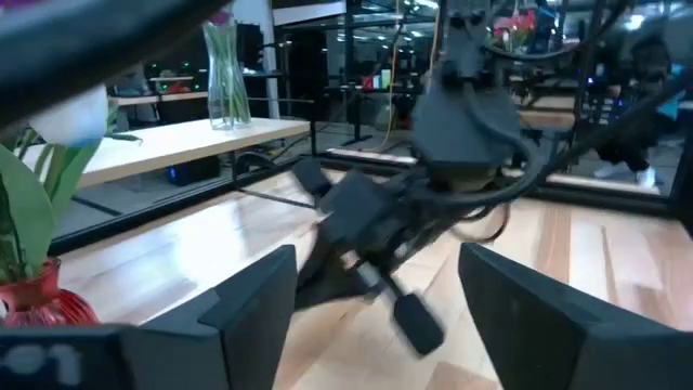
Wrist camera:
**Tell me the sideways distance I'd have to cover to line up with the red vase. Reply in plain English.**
Relative to the jaws, the side-to-side position of the red vase is 213 millimetres left.

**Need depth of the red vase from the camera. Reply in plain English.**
Relative to the camera, the red vase sits at a depth of 231 millimetres.

